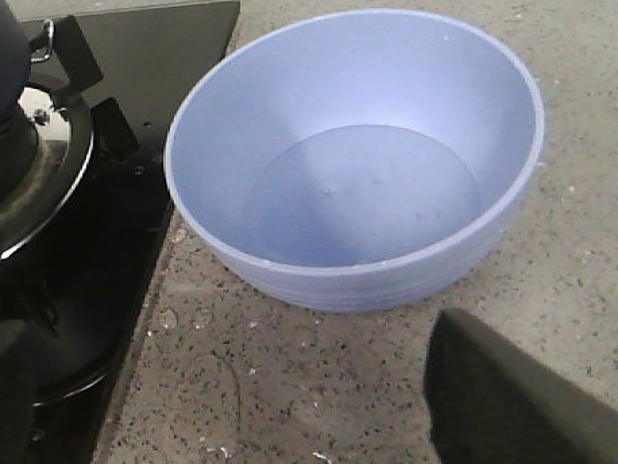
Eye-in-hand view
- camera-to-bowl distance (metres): 0.33
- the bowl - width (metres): 0.14
